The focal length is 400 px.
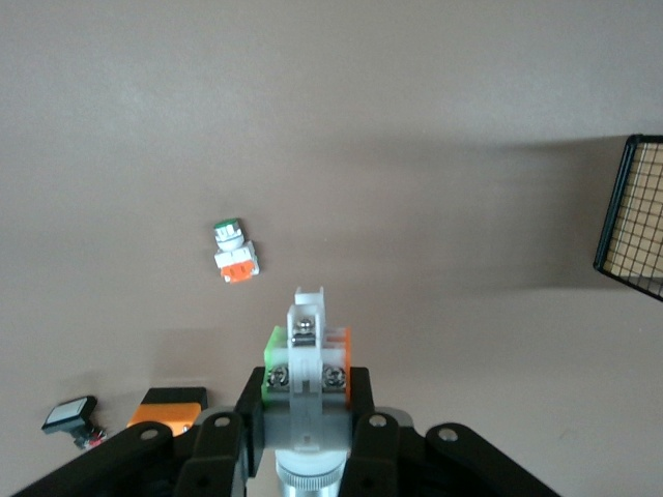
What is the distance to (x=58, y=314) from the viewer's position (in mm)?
452

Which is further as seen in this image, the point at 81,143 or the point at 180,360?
the point at 180,360

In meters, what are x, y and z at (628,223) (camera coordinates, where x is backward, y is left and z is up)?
(-0.445, -0.328, 0.033)

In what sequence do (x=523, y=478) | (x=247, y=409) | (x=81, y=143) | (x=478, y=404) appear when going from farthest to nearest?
(x=478, y=404) → (x=81, y=143) → (x=247, y=409) → (x=523, y=478)

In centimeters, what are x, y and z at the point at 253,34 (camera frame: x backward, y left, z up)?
(-38.2, 7.8, 20.9)

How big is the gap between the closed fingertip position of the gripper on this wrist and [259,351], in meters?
0.34

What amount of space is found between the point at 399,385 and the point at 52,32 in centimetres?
52.9

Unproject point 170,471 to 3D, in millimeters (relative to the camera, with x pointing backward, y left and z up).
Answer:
(-106, 44, -58)

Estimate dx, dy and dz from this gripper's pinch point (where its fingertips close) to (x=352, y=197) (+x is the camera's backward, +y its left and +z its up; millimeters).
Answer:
(-272, -30, 123)

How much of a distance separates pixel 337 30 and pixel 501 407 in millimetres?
501

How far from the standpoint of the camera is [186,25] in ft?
1.23

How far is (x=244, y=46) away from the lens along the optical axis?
385 millimetres

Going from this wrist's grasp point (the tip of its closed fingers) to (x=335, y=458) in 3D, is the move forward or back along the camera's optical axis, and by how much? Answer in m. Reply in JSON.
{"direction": "back", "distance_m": 0.021}

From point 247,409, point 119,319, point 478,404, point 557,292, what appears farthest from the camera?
point 478,404

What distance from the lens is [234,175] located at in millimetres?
420

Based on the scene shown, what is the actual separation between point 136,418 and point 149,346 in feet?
0.26

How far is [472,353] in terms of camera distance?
1.663 feet

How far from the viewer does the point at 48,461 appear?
0.51m

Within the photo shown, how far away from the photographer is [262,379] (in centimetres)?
14.9

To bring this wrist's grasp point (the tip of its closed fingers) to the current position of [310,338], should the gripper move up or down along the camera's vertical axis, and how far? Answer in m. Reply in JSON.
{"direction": "up", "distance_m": 0.034}

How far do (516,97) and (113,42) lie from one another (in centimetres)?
40.3

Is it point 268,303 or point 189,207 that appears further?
point 268,303

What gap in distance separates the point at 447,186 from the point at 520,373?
271 mm

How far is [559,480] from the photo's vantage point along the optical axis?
584 millimetres

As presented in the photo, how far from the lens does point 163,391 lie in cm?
48.4

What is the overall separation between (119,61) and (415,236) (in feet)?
1.14

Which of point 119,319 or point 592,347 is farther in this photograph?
point 592,347
